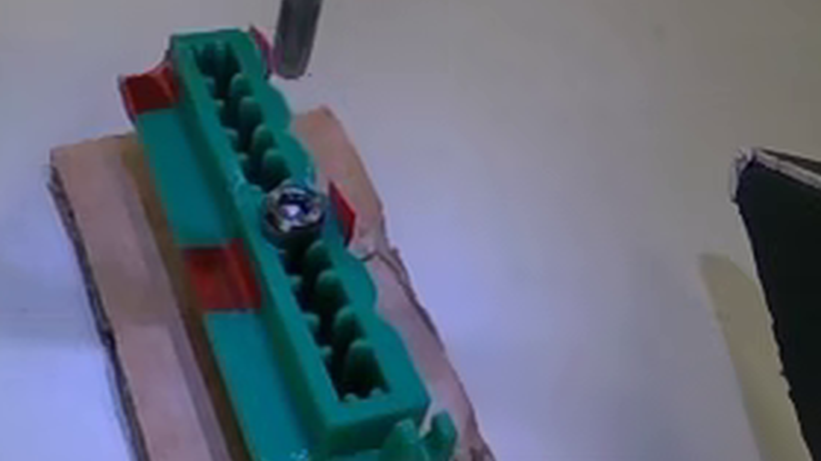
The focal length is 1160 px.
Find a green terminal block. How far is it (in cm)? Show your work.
Position in the image: (329, 397)
Edges: (207, 331), (354, 258)
Size in the image = √((354 - 207)² + (331 - 258)²) = 164 px
Real size ≈ 1.3 cm
Depth = focal length · real size / size in the image = 1160 · 1.3 / 164 = 9.2 cm
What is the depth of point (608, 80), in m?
0.135
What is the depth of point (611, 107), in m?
0.131
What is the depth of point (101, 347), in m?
0.106
